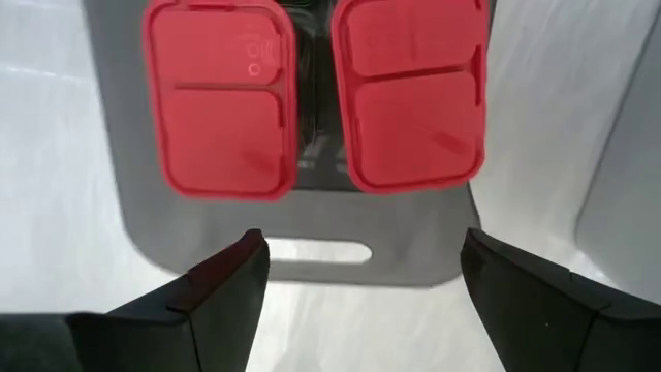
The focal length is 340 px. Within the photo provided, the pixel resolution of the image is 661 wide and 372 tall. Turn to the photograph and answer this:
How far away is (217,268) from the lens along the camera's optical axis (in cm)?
7.8

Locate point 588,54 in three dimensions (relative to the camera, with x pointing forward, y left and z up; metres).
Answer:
(0.180, -0.138, 0.074)

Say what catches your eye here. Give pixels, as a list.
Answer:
- grey tray (413,264)

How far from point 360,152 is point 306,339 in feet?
0.620

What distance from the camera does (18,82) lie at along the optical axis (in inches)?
7.11

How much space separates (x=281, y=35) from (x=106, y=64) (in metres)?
0.137

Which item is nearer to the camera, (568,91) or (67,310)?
(568,91)

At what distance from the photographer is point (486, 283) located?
9.0 centimetres

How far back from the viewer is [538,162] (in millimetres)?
201

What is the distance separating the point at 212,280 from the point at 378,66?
7.1 cm

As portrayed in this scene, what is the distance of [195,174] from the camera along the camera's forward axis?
108 mm

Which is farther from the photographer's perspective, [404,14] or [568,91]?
[568,91]

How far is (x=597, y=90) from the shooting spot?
0.612 feet

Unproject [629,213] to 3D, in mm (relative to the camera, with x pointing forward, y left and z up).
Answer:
(169, -151, -12)

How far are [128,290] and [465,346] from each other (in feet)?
0.815

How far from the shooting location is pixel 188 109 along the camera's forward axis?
0.100 meters

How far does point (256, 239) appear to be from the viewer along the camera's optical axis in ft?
0.323
